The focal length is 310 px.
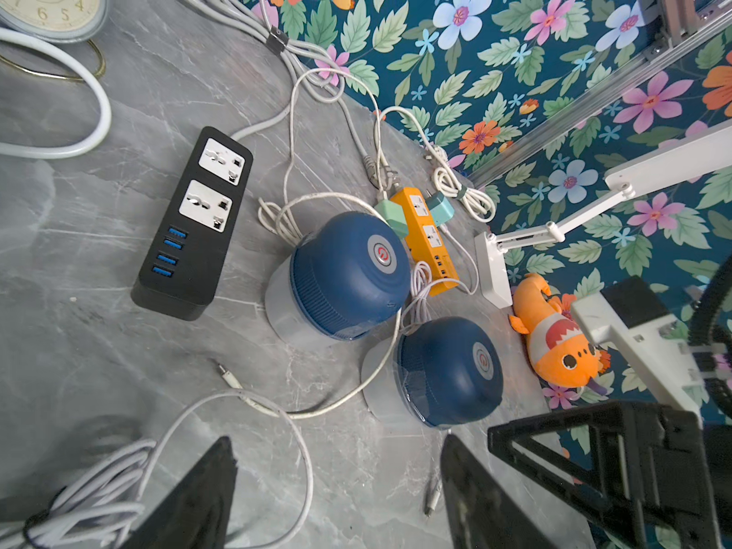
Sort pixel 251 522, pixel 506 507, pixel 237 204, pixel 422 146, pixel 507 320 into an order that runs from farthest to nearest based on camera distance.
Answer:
pixel 422 146
pixel 507 320
pixel 237 204
pixel 251 522
pixel 506 507

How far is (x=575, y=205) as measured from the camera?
674 mm

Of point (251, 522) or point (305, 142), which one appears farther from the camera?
point (305, 142)

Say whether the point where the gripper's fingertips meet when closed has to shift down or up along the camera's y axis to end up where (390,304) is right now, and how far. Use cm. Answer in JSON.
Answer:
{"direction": "up", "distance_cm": 3.1}

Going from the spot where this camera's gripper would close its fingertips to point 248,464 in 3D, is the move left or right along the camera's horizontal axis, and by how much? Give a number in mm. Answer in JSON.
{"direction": "left", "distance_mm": 78}

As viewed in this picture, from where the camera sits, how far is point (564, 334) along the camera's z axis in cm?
57.4

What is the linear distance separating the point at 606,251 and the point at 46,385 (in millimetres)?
803

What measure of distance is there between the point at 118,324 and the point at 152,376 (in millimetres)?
39

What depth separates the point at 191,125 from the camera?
0.949ft

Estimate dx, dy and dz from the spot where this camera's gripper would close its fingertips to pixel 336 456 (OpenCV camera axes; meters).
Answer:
(-0.019, 0.096, 0.169)

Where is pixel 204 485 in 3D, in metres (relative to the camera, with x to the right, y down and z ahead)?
(-0.039, 0.047, 0.071)

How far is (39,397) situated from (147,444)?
0.202 ft

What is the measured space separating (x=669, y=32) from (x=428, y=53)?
0.407m

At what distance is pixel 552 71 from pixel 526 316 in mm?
431

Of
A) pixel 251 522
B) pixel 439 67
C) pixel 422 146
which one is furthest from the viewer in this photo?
pixel 422 146

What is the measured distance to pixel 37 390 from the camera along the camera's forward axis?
0.155 metres

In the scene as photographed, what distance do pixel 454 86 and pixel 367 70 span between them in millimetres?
170

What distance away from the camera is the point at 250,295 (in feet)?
0.871

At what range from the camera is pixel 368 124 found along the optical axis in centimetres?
53.6

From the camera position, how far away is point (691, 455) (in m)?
0.165

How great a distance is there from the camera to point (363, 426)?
0.966 feet

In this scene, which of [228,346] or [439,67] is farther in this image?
[439,67]

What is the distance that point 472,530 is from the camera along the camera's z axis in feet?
0.249

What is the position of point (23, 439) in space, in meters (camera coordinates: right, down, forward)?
(-0.178, 0.080, 0.146)

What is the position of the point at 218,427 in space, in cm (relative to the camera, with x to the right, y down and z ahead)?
(-10.5, 10.1, 21.0)

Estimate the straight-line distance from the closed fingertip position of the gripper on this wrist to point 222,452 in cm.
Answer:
3.6

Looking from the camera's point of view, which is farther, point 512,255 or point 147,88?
point 512,255
